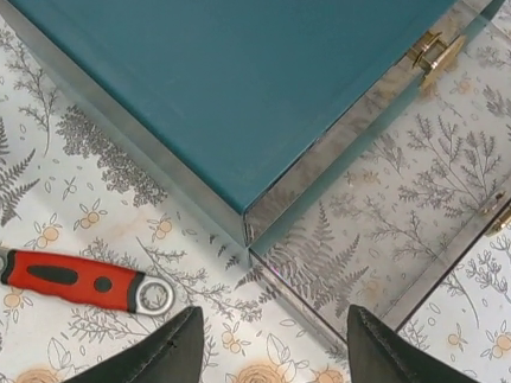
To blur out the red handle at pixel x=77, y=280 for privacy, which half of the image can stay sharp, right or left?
Right
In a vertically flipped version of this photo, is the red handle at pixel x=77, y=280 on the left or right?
Left
